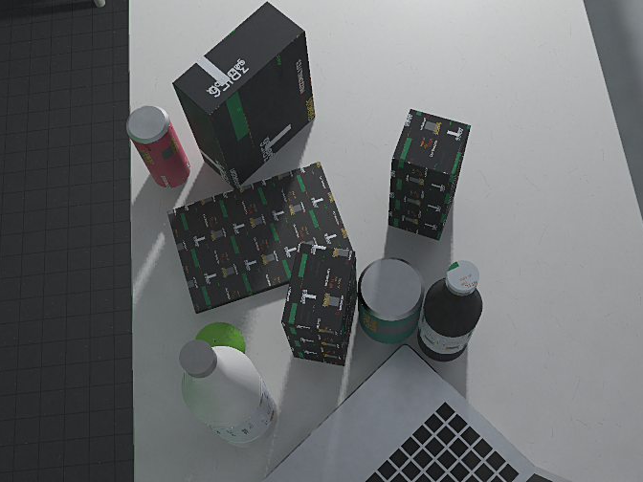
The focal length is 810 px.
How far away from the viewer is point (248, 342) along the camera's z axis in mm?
994

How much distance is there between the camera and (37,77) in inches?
87.27

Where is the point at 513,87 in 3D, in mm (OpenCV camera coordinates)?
(258, -207, 1105)

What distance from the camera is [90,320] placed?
1949mm

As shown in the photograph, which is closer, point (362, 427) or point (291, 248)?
point (362, 427)

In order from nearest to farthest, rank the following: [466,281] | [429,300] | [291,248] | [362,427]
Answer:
[466,281] → [429,300] → [362,427] → [291,248]

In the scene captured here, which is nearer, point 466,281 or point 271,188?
point 466,281

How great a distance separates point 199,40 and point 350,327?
484mm

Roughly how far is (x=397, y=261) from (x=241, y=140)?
0.248 meters

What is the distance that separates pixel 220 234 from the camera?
1.039 meters

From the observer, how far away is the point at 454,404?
943 millimetres

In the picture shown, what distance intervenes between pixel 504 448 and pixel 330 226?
33.8 cm

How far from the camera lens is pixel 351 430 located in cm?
93.7

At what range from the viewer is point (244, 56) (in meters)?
0.915

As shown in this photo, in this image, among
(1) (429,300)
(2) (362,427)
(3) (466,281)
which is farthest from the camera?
(2) (362,427)

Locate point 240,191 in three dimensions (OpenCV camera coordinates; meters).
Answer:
(-0.106, -0.065, 1.060)

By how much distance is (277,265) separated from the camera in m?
1.019

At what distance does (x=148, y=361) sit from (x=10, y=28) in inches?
64.90

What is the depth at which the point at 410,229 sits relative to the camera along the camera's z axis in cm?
102.8

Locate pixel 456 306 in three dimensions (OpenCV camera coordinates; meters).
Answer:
(0.134, 0.065, 0.810)

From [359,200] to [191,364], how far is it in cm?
43.8

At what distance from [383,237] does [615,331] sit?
29.8cm
